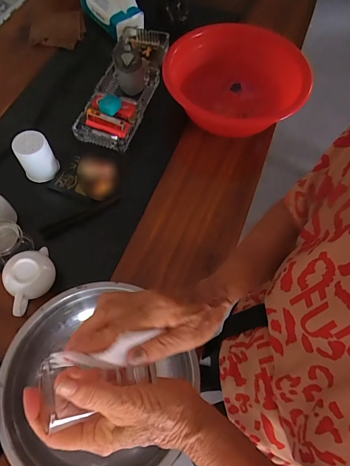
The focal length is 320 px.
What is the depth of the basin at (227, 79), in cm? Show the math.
Edge pixels: (163, 79), (312, 79)
Real size ≈ 33.0 cm
Size in pixels = 312 - 163 = 149 px
Distance from the camera = focal length · real size / size in pixels = 320 · 33.0 / 149 = 70.9 cm
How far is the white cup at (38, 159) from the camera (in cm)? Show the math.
Edge pixels: (21, 132), (49, 181)
Real size ≈ 11.1 cm
Size in pixels = √((49 - 21)² + (181 - 132)²) = 56 px
Distance from the camera = focal length · real size / size in pixels = 320 · 11.1 / 56 = 63.4 cm
